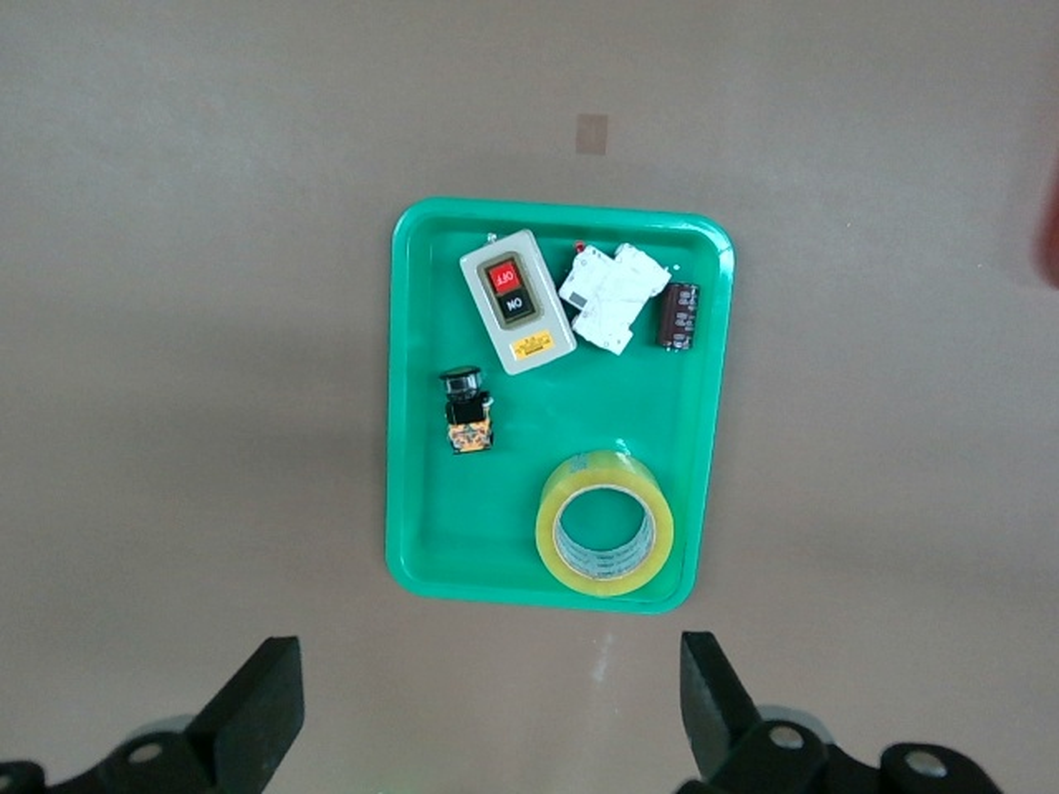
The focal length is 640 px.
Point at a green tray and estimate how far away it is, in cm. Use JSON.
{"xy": [460, 511], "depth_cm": 56.4}
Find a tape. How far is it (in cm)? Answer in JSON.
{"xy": [613, 571], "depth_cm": 52.8}
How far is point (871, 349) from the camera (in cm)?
52.3
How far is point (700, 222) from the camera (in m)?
0.490
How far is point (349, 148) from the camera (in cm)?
50.8
